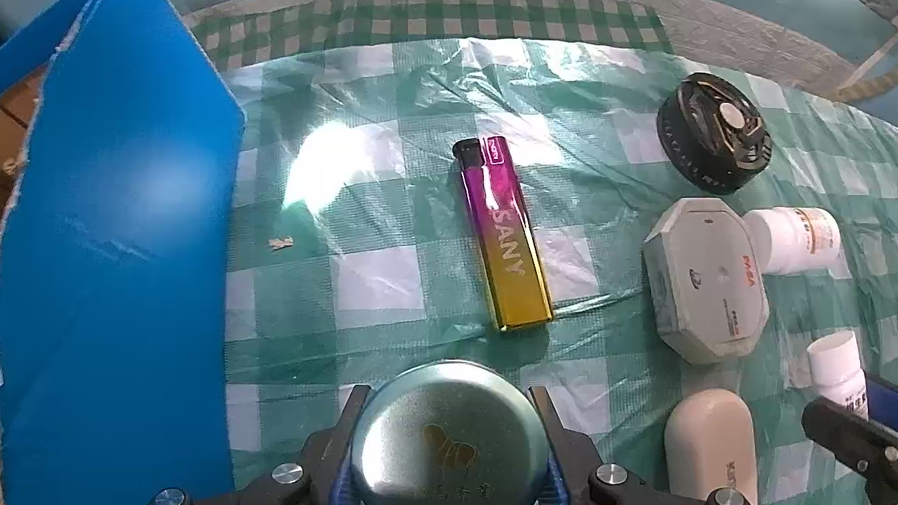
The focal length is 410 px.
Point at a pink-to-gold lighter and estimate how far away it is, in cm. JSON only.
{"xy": [507, 240], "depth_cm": 15.0}
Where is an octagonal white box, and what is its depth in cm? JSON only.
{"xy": [707, 284], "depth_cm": 13.6}
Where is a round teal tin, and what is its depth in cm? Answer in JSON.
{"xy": [446, 454], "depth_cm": 8.1}
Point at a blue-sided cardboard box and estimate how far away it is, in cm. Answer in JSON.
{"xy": [116, 254], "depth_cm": 8.6}
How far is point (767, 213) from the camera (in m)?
0.136
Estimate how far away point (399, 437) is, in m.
0.083
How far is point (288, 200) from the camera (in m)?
0.164
